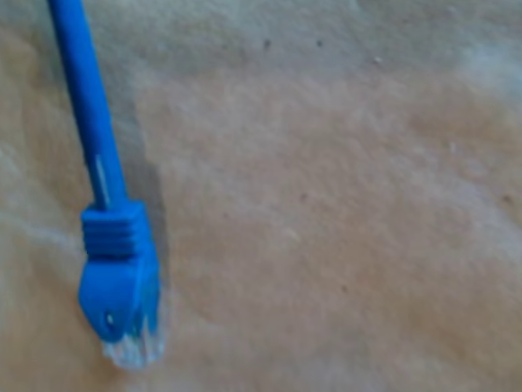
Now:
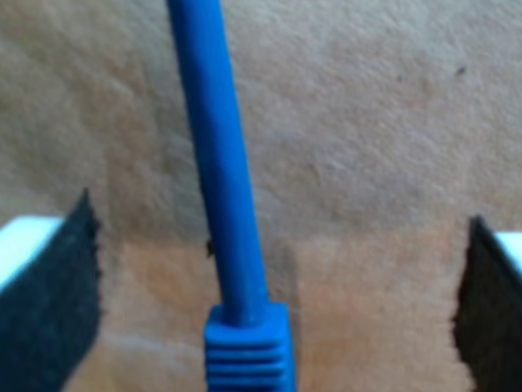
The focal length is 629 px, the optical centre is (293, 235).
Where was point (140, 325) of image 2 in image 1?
[48, 221]
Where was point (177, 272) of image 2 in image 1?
[74, 182]
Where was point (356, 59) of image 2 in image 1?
[193, 33]
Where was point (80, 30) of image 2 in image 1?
[0, 9]
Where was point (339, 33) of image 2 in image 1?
[179, 14]
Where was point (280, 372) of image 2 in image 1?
[133, 243]
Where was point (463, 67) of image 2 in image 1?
[269, 41]
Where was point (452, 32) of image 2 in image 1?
[259, 15]
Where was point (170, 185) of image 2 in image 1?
[65, 118]
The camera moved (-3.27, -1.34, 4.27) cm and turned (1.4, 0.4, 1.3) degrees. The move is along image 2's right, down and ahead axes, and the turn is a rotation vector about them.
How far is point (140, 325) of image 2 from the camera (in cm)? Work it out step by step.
Match in image 1: (48, 221)
Lens distortion: small
With the camera's turn undone = (48, 221) rotated by (-1.4, -0.4, -1.3) degrees = (43, 242)
Parallax in x = 43 - 140 = -97 px
Pixels from centre = 43 - 293 = -250 px
Depth = (focal length × move right - pixels from centre × move ahead) / parallax = (629 × (-3.27) - (-250) × 4.27) / (-97) = (-2056.83 - (-1067.5)) / (-97) = -989.33 / (-97) = 10.2 cm
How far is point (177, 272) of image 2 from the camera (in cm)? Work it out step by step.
Match in image 1: (74, 182)
Lens distortion: small
With the camera's turn undone = (74, 182) rotated by (-1.4, -0.4, -1.3) degrees = (68, 202)
Parallax in x = 68 - 177 = -109 px
Pixels from centre = 68 - 293 = -225 px
Depth = (focal length × move right - pixels from centre × move ahead) / parallax = (629 × (-3.27) - (-225) × 4.27) / (-109) = (-2056.83 - (-960.75)) / (-109) = -1096.08 / (-109) = 10.1 cm
